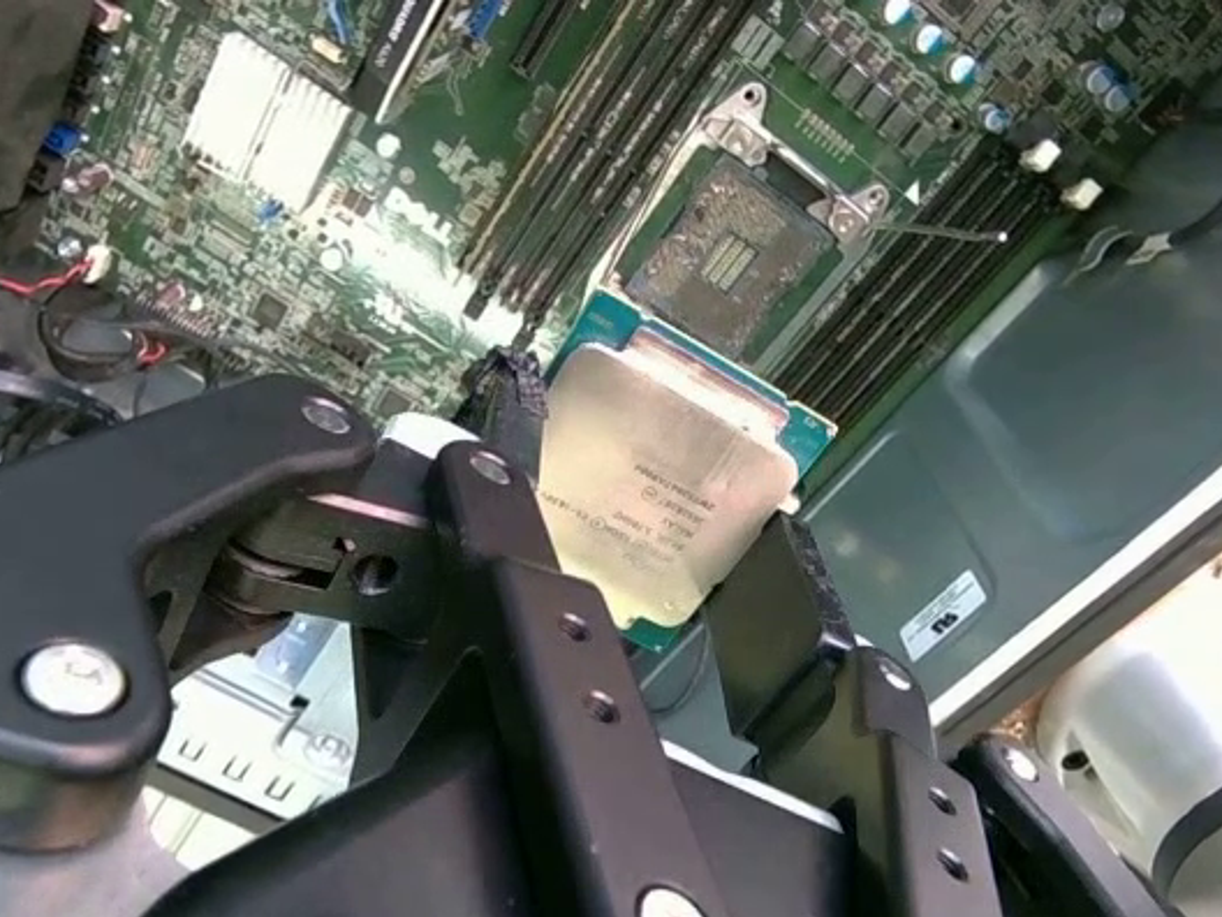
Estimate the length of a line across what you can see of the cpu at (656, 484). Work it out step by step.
Actual size ≈ 4.1 cm
Edge pixels: (547, 418), (751, 542)
Size in the image = sqrt((751 - 547)^2 + (542 - 418)^2) = 239 px
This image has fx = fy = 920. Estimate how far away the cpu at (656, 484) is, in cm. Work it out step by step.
Depth = focal length * actual size / size in the image = 920 * 4.1 / 239 = 15.8 cm
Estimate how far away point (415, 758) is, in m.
0.078
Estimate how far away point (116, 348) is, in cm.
35.2
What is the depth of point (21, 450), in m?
0.299
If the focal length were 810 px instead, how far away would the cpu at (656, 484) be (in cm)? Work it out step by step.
Depth = focal length * actual size / size in the image = 810 * 4.1 / 239 = 13.9 cm
